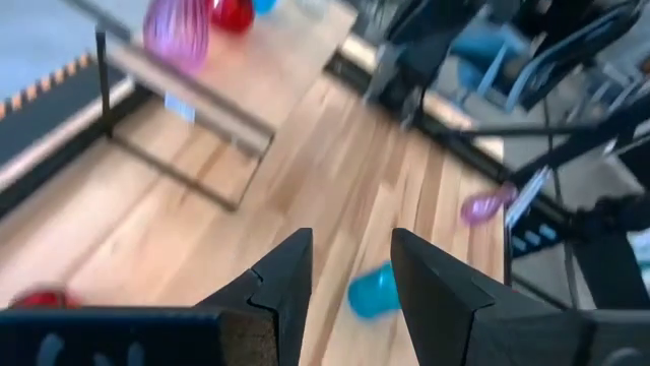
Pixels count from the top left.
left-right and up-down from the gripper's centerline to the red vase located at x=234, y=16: 5.2 inches to the left / 4.6 inches up
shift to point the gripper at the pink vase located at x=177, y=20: 6.6 inches to the left / 4.0 inches up
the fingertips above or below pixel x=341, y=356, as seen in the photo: Above
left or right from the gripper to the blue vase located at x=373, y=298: Right
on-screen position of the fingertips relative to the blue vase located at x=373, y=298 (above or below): Above
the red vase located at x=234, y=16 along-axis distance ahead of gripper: 14.7 inches
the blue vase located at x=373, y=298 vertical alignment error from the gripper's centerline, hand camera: 9.4 inches down
